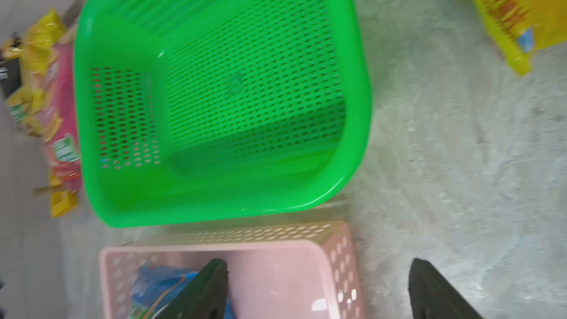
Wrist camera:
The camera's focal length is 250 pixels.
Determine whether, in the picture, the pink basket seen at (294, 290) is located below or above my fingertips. below
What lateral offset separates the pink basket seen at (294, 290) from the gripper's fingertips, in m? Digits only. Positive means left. 0.028
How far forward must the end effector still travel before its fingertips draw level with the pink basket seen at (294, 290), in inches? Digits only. 4.8
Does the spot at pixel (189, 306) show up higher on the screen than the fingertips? no
